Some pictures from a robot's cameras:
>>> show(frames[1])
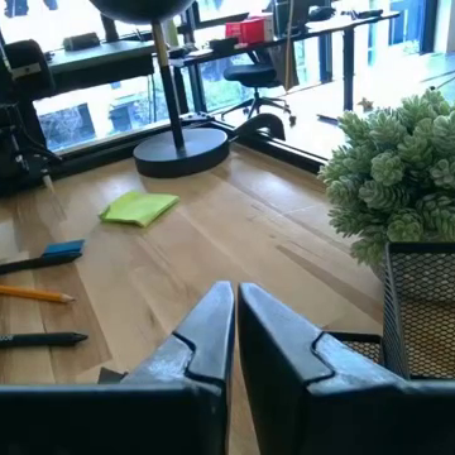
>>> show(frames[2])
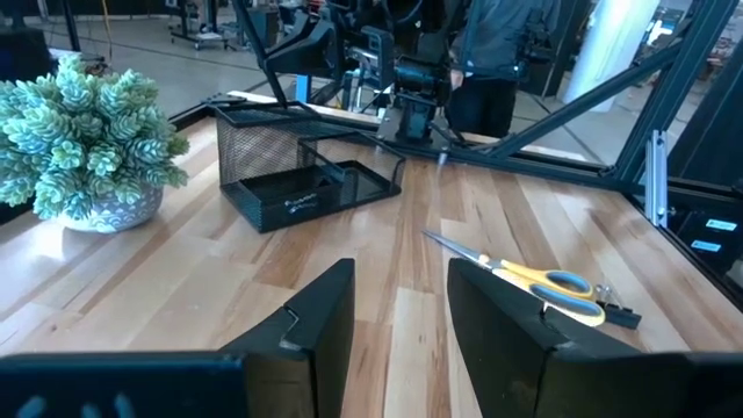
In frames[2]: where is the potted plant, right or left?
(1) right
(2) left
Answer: (2)
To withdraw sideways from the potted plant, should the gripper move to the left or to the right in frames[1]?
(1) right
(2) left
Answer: (2)
